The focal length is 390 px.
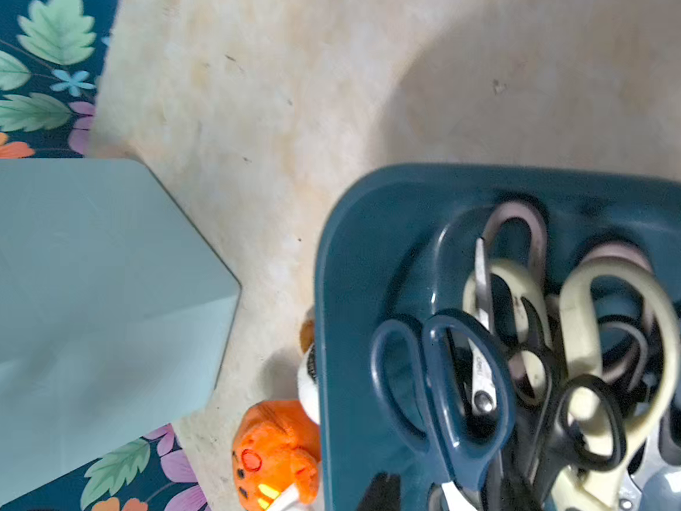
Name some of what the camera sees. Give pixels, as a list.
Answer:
- box (532, 178)

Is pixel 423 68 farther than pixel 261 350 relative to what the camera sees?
No

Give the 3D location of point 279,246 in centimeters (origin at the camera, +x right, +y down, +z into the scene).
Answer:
(-3.7, -0.5, 28.2)

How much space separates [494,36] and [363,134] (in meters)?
0.081

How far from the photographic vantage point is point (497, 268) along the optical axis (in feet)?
0.443

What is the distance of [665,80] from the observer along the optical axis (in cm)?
11.6

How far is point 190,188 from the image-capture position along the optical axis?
351 millimetres

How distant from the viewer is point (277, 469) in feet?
0.776

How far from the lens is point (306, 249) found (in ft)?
0.867

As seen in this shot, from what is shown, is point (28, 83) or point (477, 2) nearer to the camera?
point (477, 2)

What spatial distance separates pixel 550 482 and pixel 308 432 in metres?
0.150

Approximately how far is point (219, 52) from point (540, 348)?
0.883ft

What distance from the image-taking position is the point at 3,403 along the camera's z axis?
0.843ft

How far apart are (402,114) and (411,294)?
3.25 inches

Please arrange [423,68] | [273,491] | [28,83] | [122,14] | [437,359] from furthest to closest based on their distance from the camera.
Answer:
[28,83], [122,14], [273,491], [423,68], [437,359]

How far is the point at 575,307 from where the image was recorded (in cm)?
11.6

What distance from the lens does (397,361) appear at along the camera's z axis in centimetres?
18.2

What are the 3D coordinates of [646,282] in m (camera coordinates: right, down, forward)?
(0.093, 0.007, 0.103)
